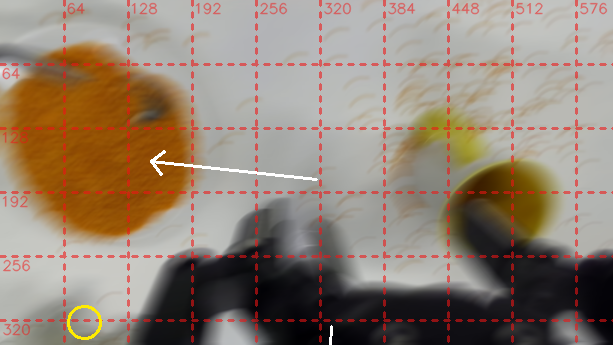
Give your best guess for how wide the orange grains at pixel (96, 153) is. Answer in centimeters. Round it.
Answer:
16 centimetres
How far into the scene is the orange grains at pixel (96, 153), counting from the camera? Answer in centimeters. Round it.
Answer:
29 centimetres
